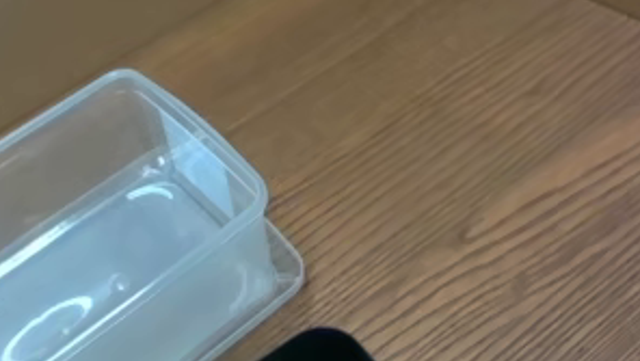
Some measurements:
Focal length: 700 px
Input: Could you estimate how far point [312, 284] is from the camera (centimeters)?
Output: approximately 49.3 cm
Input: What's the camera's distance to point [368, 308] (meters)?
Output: approximately 0.476 m
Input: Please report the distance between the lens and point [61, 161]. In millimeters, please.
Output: approximately 512 mm
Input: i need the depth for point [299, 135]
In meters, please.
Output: approximately 0.593 m
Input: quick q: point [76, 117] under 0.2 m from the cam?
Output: no
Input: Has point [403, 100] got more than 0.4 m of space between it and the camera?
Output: yes
